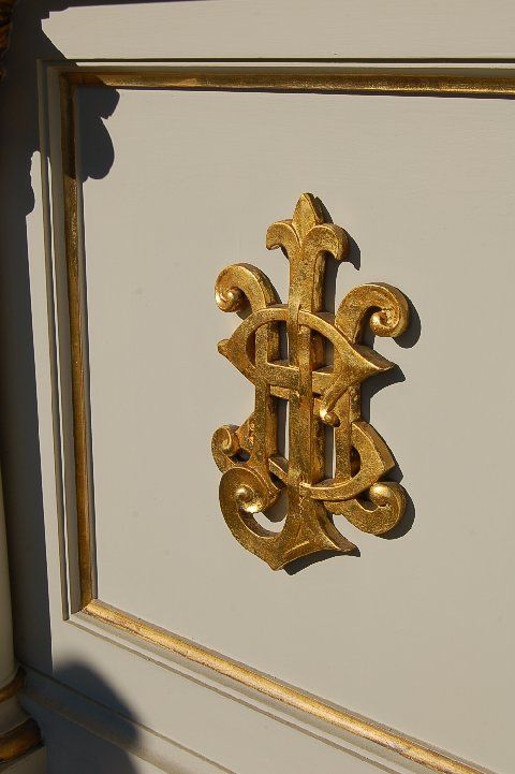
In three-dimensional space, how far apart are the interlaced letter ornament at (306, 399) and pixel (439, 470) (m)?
0.11 m or so.

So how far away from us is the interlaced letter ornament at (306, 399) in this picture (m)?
I'd estimate 1.13 m.

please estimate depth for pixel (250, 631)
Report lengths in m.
1.23 m or so.

